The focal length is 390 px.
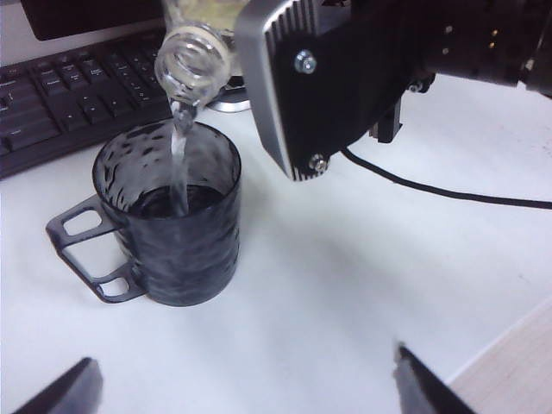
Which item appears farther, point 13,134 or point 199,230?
point 13,134

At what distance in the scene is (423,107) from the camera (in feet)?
1.41

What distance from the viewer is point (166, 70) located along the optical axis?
176mm

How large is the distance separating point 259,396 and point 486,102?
1.308 feet

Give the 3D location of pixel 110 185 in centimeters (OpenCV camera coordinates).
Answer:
(-9.8, -1.3, 22.2)

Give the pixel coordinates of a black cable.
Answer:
[448, 194]

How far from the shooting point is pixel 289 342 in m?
0.25

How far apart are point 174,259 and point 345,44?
14.2 cm

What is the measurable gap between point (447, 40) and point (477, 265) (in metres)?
0.20

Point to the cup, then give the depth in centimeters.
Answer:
(173, 226), 19.3 centimeters

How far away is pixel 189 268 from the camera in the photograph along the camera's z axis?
22.6 cm

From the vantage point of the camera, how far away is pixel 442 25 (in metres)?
0.16

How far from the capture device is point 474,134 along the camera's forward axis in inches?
16.04

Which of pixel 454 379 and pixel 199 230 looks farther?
pixel 454 379

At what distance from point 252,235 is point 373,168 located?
0.14 metres

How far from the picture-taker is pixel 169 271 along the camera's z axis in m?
0.23

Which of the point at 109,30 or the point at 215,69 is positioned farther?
the point at 109,30

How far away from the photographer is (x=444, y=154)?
15.03 inches

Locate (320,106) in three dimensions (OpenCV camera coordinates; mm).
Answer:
(14, -37, 144)
